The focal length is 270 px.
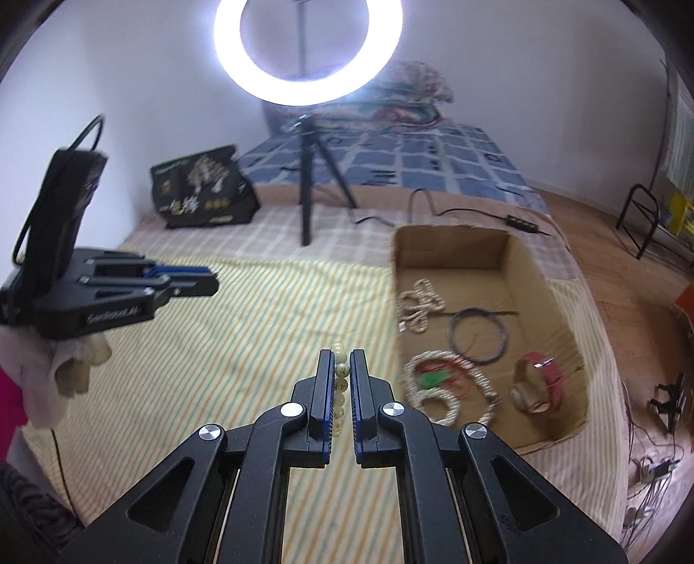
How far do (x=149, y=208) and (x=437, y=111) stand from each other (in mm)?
1050

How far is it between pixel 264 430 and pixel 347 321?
0.231 m

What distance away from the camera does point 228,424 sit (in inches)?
8.57

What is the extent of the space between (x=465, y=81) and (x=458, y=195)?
3.707 feet

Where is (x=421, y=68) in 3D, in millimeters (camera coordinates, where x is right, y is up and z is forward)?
(301, 826, 716)

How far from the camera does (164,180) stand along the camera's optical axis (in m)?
0.432

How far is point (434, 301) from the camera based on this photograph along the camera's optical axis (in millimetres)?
301

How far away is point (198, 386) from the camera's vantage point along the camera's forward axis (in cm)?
24.7

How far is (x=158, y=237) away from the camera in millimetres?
480

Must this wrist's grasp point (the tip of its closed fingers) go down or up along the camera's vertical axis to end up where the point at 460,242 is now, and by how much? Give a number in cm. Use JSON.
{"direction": "up", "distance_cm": 9.6}

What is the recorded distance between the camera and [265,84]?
0.288 metres

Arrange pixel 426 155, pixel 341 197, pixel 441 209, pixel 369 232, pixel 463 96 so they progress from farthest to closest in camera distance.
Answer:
pixel 463 96
pixel 426 155
pixel 341 197
pixel 441 209
pixel 369 232

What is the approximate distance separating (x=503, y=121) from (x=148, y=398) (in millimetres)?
1798

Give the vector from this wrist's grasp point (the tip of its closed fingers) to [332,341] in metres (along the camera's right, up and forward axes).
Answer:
(-0.010, -0.020, 0.151)

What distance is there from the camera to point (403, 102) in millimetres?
841

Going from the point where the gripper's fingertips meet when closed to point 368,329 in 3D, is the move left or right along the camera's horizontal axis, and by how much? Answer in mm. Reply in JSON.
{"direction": "right", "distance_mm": 27}

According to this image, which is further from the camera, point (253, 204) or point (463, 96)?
point (463, 96)

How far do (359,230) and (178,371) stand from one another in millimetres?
332

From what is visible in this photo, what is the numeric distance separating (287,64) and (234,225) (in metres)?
0.308

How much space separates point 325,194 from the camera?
1.712 ft

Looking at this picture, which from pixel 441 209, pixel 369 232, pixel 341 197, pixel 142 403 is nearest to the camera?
pixel 142 403

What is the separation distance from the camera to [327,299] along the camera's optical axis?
1.057 ft

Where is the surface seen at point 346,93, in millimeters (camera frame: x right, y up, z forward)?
(7, 257, 284)

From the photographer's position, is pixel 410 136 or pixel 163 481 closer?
pixel 163 481

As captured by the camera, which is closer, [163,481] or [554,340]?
[163,481]

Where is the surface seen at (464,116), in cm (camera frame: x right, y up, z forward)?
(69.1, 96.9, 116.1)

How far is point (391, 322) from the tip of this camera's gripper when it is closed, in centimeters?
17.0
